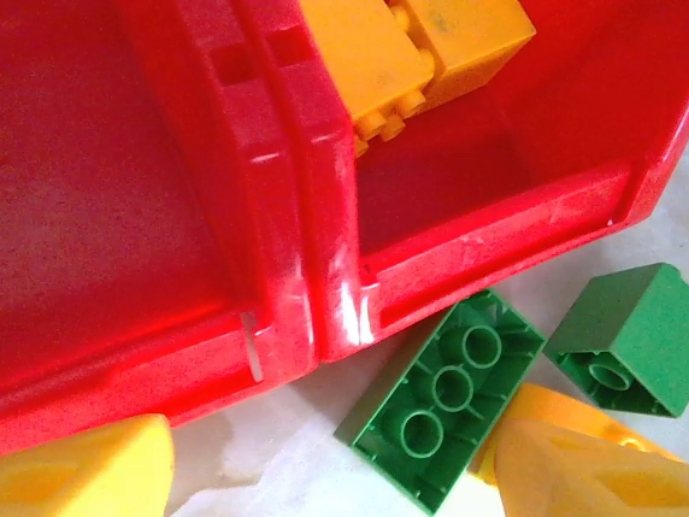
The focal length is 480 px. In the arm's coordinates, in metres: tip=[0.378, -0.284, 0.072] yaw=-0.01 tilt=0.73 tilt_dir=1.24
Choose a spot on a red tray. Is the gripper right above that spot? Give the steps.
Red tray: at (176, 240)
Going straight down, the gripper lands at: (284, 418)
Offset right in the image ≈ -0.037 m
Offset up in the image ≈ 0.053 m
Image right, in the arm's axes = (cos(yaw), sin(yaw)) = (cos(-0.01), sin(-0.01)) = (1.000, -0.010)
Image up, in the arm's axes = (-sin(yaw), cos(yaw)) = (0.010, 1.000)
Move = offset right × image right + offset up × image up = -0.037 × (1.000, -0.010) + 0.053 × (0.010, 1.000) = (-0.036, 0.053) m
New position = tip + move = (0.378, -0.284) + (-0.036, 0.053) = (0.342, -0.231) m
Length of the move = √((-0.036)² + 0.053²) = 0.064 m
Lined up (within 0.02 m)? 0.064 ≥ 0.02, so no
